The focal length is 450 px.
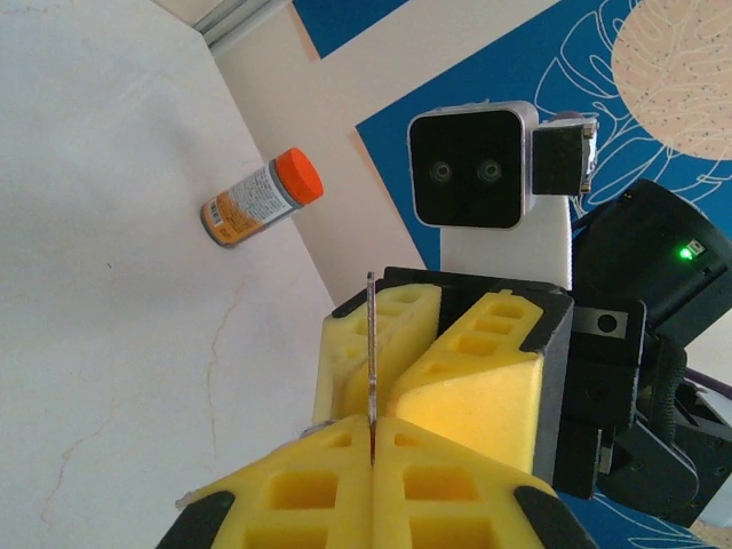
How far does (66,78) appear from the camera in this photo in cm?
34.7

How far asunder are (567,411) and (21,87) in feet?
1.253

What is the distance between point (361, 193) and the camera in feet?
2.156

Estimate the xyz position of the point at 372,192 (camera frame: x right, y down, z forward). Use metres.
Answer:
(0.007, -0.115, 0.654)

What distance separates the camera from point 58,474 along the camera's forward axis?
0.217 meters

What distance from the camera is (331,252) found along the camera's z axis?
67.5 cm

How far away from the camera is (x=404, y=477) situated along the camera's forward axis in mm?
69

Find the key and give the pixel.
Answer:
(371, 344)

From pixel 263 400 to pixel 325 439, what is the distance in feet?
1.070

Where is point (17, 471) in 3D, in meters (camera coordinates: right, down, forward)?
(-0.159, 0.091, 0.202)

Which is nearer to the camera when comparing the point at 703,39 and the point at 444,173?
the point at 444,173

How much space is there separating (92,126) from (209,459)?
0.880 ft

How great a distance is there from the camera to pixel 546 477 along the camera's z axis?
119 millimetres

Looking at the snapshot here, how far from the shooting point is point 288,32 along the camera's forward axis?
2.176ft

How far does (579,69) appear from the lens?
0.573 metres

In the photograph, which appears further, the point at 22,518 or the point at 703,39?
the point at 703,39

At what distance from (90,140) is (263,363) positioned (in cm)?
22.9

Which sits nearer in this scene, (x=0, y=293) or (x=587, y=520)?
(x=0, y=293)
